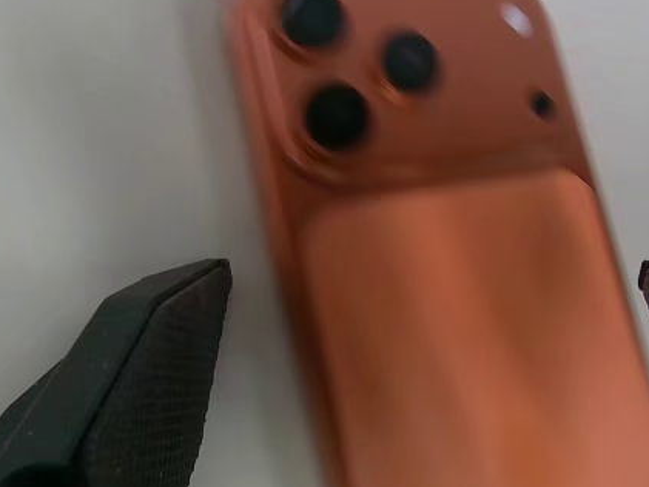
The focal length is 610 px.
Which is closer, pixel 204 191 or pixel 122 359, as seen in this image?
pixel 122 359

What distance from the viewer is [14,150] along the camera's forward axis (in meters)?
0.096

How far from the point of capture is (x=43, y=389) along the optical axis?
2.55 inches

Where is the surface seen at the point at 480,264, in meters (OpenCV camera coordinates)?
(0.029, 0.004, 0.109)

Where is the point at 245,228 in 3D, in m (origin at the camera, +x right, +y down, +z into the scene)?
(-0.013, -0.003, 0.107)

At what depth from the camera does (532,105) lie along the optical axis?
0.125m

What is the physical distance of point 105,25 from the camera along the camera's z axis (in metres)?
0.104

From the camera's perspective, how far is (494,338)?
0.350ft

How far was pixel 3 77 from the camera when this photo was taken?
97mm

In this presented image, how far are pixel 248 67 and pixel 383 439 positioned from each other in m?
0.066

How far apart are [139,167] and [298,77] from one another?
1.20 inches

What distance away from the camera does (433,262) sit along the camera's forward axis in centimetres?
10.6

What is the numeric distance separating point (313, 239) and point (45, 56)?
52 millimetres

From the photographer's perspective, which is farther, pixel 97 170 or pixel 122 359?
pixel 97 170

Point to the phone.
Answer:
[458,316]

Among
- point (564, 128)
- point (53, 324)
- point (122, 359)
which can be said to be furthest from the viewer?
point (564, 128)

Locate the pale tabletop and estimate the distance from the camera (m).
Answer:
[43, 87], 0.099 m

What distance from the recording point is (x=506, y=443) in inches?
4.06
